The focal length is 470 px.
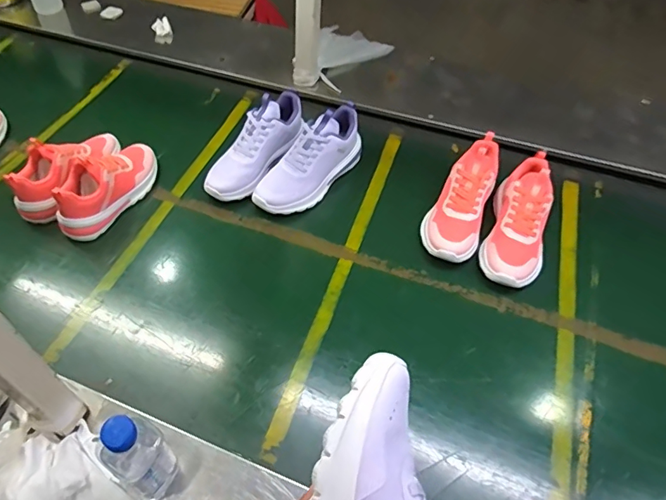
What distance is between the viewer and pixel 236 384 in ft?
2.203

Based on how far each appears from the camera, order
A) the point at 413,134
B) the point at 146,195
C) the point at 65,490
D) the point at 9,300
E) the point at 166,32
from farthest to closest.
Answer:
the point at 166,32 → the point at 413,134 → the point at 146,195 → the point at 9,300 → the point at 65,490

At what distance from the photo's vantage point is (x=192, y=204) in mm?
874

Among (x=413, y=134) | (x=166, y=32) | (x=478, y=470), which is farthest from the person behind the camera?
(x=166, y=32)

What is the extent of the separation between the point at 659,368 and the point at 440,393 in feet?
1.072

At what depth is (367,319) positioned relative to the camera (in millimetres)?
749

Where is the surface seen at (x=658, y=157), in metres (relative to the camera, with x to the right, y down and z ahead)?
(0.626, -0.179, 0.995)

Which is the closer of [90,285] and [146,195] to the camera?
[90,285]

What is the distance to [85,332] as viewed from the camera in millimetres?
686

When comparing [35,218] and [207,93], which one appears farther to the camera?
[207,93]

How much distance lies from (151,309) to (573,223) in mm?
762

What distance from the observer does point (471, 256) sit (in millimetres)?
825

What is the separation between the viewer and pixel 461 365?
0.715m

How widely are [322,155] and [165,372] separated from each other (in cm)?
45.8

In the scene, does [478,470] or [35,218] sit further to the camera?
[35,218]

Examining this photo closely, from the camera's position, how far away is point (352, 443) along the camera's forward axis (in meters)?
0.331

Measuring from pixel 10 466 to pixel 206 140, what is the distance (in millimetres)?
723

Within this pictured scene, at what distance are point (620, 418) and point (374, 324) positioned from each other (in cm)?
35.1

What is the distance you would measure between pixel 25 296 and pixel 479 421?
722mm

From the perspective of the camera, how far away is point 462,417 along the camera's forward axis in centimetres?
66.6

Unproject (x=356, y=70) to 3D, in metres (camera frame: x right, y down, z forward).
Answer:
(0.052, -0.425, 1.138)

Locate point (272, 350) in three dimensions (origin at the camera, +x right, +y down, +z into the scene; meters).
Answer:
(-0.093, 0.151, 0.706)

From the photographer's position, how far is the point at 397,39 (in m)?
2.411
